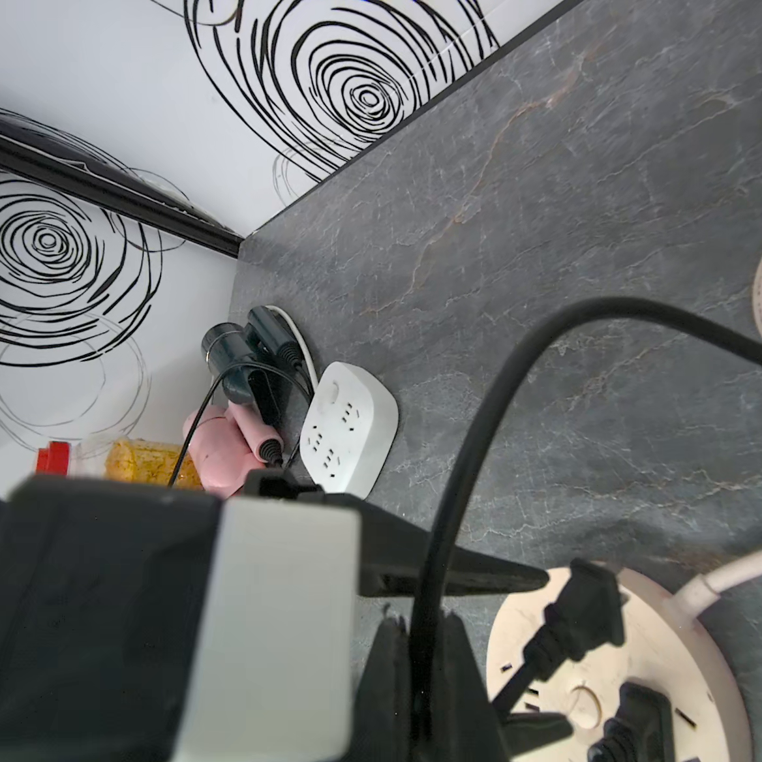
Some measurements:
* **the white power strip seen at x=346, y=427 distance to camera:** 364 millimeters.
